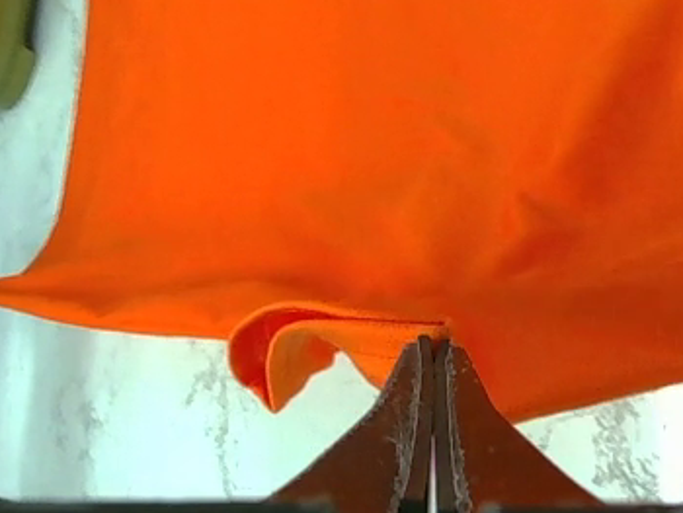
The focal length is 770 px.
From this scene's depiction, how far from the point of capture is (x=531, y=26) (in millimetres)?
325

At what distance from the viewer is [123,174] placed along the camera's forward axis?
0.569m

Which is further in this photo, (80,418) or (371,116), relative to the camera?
(80,418)

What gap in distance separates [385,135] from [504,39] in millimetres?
80

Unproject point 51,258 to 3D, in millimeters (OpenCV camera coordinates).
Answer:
(-211, 1, 595)

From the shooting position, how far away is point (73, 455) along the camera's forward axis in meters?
0.590

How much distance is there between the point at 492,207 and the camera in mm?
327

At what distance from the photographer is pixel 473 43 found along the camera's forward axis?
35.0cm

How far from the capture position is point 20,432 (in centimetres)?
65.9

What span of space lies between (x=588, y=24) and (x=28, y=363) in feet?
1.758

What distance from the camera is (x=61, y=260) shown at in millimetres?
576

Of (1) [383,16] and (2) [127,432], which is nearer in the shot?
(1) [383,16]

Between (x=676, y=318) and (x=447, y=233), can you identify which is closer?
(x=676, y=318)

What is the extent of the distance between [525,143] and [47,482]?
0.477 m

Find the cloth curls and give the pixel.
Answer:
[293,342]

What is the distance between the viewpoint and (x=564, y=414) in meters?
0.302

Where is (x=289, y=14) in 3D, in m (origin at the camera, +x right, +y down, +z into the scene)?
(-0.029, -0.141, 0.453)

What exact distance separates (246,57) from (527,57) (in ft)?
0.690
